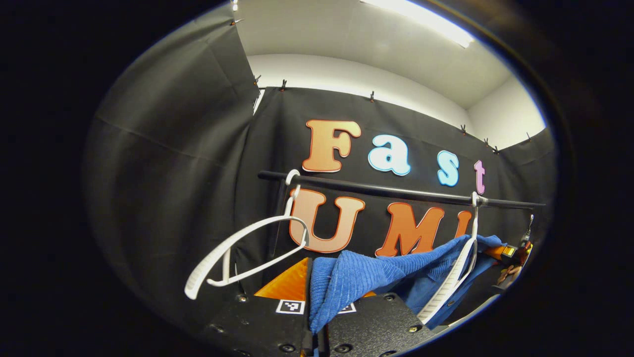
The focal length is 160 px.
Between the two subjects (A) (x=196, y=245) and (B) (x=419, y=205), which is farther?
(B) (x=419, y=205)

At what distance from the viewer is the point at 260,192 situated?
2.314 ft

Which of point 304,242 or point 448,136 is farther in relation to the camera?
point 448,136

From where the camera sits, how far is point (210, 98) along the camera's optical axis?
430 millimetres

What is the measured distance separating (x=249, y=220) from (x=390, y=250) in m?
0.667

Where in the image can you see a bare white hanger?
(242, 253)

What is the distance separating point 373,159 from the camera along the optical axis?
70.2 cm

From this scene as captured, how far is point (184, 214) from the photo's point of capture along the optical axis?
0.393 meters

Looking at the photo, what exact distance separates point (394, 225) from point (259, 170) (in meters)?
0.691

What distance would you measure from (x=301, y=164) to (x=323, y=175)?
12.1cm

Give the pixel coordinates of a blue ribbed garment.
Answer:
(366, 277)

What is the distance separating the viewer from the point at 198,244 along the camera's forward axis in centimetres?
44.2

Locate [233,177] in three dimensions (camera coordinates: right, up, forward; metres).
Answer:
(-0.380, 0.020, 0.657)

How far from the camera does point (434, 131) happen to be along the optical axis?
0.736 metres

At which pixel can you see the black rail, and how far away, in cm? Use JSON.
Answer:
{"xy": [387, 189], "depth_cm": 23.0}

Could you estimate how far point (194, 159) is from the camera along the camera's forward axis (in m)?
0.442

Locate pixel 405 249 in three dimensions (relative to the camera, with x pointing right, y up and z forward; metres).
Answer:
(0.428, -0.372, 0.605)

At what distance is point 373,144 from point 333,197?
0.354 meters

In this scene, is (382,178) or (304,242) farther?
(382,178)

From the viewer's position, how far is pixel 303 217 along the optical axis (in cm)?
63.4
